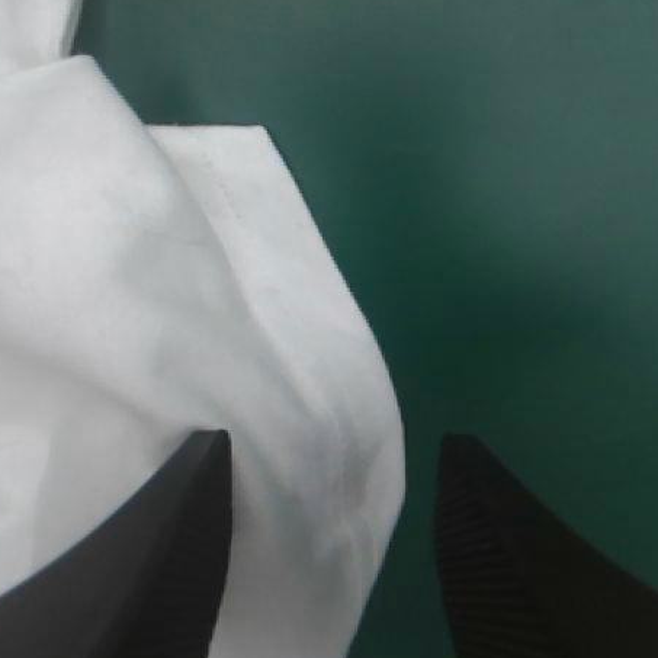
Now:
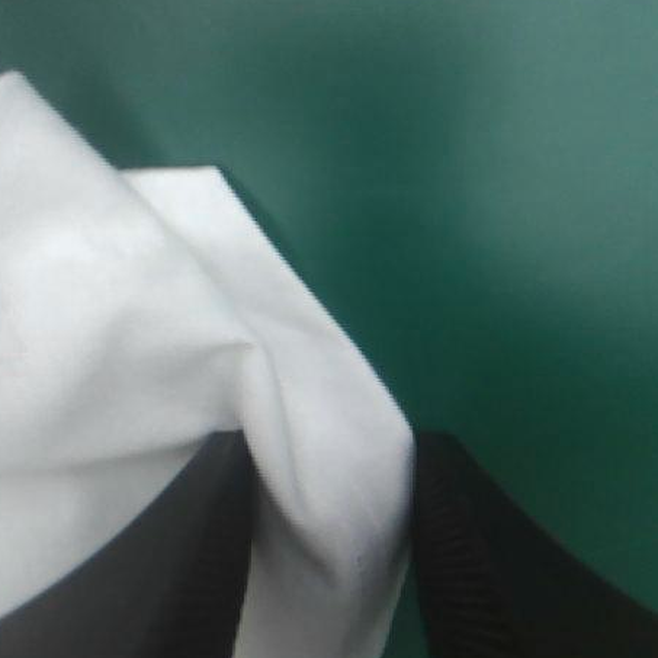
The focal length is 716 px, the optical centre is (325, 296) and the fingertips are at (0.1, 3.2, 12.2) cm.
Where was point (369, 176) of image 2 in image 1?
[379, 147]
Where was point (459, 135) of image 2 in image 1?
[451, 121]
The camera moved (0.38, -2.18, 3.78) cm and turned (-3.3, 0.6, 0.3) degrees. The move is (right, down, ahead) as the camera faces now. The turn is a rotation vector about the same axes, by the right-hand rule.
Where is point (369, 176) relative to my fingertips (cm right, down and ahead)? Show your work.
Same point in image 1: (379, 147)
Lens distortion: small
Without the rotation = (379, 147) rotated by (3.3, -0.6, -0.3) degrees = (371, 103)
Shift in y = 103 - 176 = -73 px
Pixels from centre = 103 - 296 = -193 px
Depth = (focal length * move down - pixels from centre * move ahead) / shift = (716 * (-2.18) - (-193) * 3.78) / (-73) = (-1560.88 - (-729.54)) / (-73) = -831.34 / (-73) = 11.4 cm
Right of the camera = (x - centre x) * depth / focal length = (369 - 325) * 11.4 / 716 = 0.7 cm
Down from the camera = (y - centre y) * depth / focal length = (176 - 296) * 11.4 / 716 = -1.9 cm
Offset = (right, down, depth) - fingertips = (0.7, -1.9, 11.4) - (0.1, 3.2, 12.2) = (0.6, -5.1, -0.8) cm
If I closed now, would that point be between the fingertips? no
